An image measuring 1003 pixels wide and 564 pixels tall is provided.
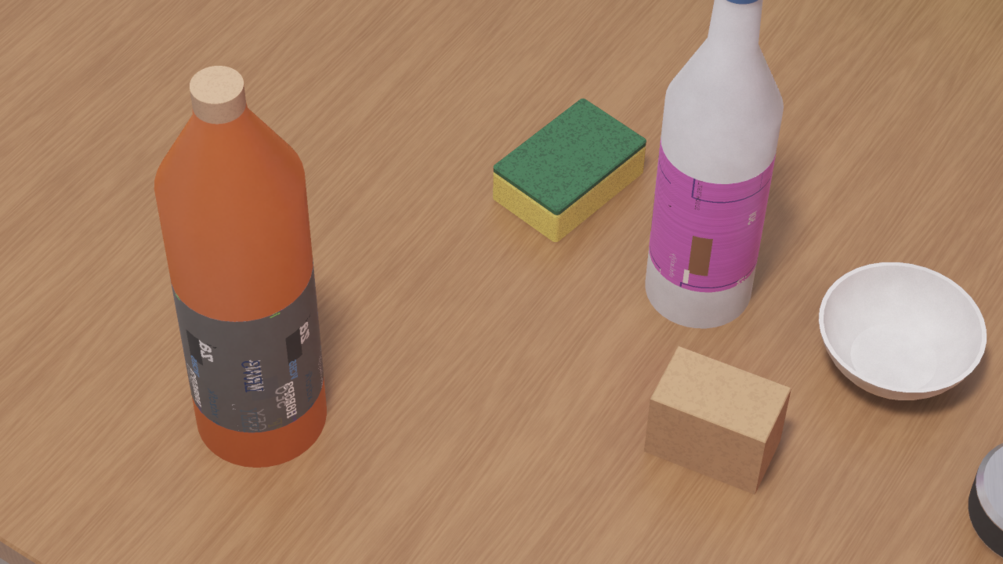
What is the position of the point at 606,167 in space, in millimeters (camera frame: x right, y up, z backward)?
(77, 83, -1432)

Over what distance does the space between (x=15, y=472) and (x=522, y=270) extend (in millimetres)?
380

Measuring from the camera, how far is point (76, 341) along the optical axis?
137.0 cm

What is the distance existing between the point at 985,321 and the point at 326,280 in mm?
468

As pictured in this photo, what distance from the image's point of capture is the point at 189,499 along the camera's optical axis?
128.7cm

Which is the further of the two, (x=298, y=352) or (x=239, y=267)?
(x=298, y=352)

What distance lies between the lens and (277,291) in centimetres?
117.7

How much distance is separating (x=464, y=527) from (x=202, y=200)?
297 mm

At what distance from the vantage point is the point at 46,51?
61.19 inches

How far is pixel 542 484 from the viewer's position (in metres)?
1.298

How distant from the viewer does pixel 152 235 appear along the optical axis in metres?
1.433

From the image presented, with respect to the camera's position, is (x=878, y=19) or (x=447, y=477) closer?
(x=447, y=477)

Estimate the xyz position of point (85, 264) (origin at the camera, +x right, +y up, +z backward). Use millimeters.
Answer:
(-299, 13, -1414)

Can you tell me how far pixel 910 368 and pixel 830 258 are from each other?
0.112 m

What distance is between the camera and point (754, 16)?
1.193 metres

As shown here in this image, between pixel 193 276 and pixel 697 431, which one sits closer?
pixel 193 276

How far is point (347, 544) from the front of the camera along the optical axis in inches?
49.88
